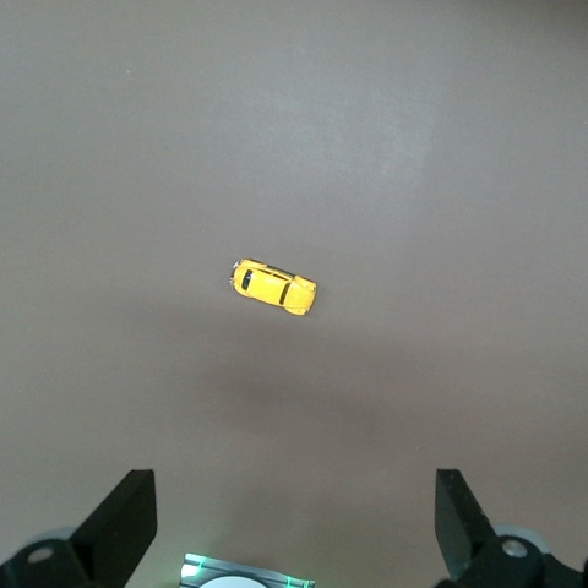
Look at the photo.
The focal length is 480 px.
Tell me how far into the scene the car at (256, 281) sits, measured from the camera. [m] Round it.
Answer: 0.59 metres
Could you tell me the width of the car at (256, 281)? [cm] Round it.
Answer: 5 centimetres
